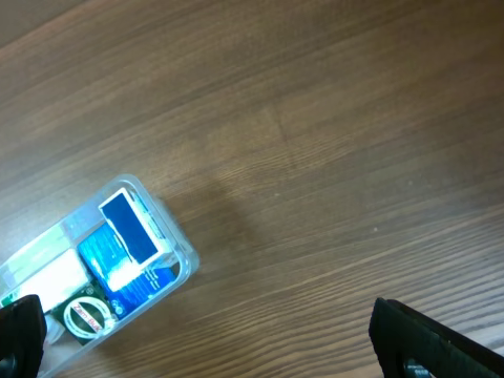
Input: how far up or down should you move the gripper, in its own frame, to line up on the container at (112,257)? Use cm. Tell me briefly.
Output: Move the gripper 17.6 cm down.
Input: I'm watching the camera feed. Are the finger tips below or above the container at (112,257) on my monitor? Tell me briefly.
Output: In the photo, the finger tips are below the container at (112,257).
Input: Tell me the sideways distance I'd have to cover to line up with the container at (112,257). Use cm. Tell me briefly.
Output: About 12.6 cm left.
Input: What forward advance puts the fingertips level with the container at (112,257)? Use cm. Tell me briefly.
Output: Estimated 26.5 cm.
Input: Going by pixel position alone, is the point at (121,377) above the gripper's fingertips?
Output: No.
